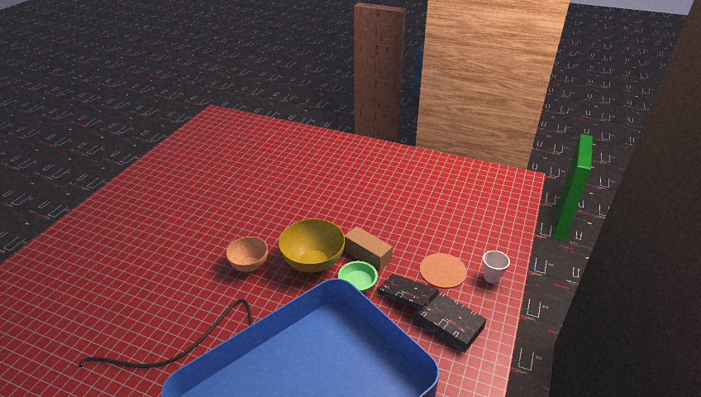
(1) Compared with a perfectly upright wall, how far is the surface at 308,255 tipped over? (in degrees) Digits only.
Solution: 89
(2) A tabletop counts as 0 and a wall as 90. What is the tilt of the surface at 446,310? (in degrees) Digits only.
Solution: 0
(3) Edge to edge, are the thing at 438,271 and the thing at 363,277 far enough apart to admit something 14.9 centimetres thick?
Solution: No
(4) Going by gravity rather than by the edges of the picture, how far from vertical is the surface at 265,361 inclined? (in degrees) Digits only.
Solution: 90
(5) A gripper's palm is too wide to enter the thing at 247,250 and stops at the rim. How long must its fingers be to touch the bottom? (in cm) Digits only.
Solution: 4.1
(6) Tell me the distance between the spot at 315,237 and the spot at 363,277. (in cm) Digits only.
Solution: 15.1
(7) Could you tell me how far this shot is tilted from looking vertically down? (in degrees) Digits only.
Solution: 52
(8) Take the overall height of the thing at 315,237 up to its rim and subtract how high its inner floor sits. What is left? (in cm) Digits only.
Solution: 6.0
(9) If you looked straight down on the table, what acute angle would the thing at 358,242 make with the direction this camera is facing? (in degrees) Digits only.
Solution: 49
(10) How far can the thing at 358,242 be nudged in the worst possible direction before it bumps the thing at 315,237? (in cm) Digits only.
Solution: 0.8
